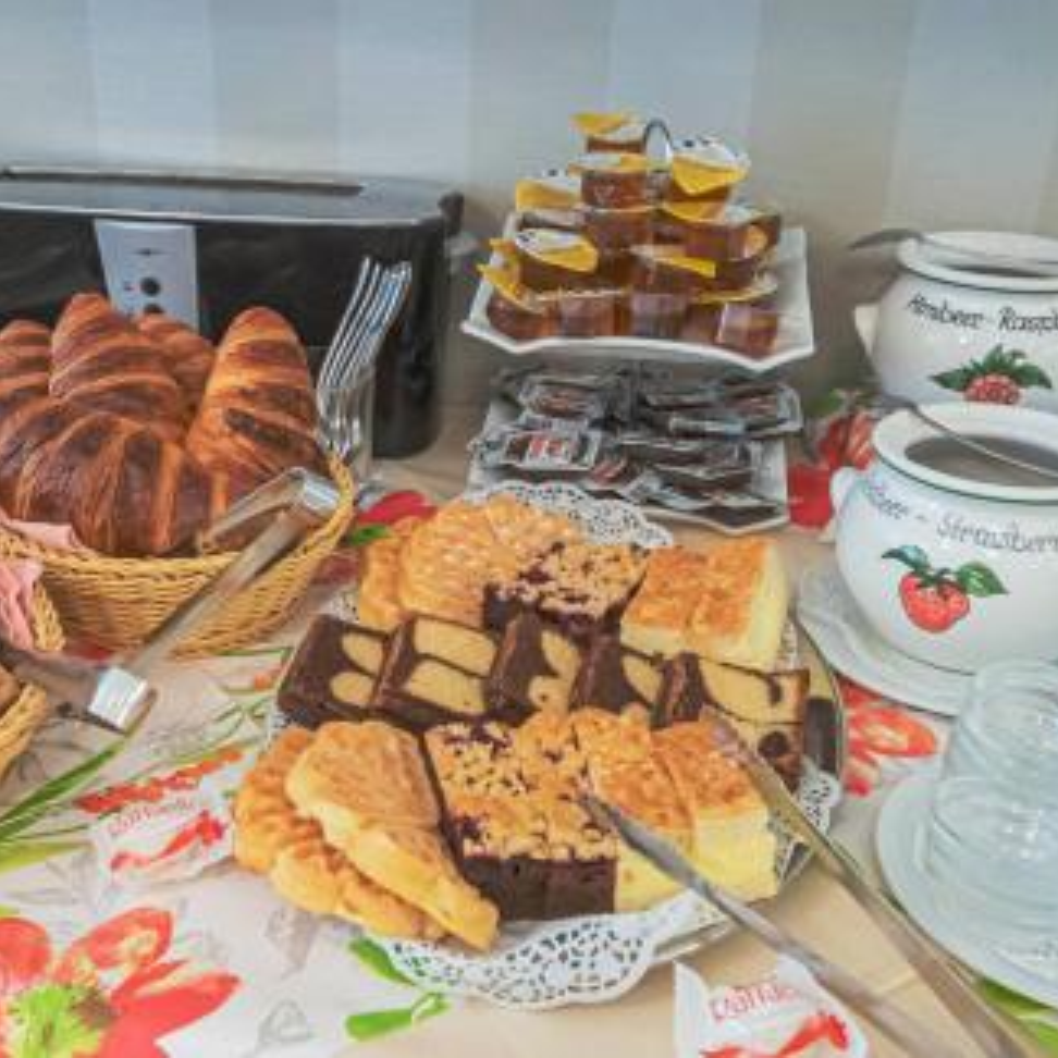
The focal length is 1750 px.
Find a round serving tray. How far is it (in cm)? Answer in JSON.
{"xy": [648, 932], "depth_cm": 76.1}
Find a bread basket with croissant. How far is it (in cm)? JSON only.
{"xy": [138, 462], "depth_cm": 94.6}
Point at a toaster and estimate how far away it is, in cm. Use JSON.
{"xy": [194, 256], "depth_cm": 115.3}
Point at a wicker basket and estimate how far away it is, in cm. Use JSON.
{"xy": [161, 582], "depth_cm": 93.2}
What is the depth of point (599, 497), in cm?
110.6
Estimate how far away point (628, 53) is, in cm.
120.0
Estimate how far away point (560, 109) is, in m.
1.226
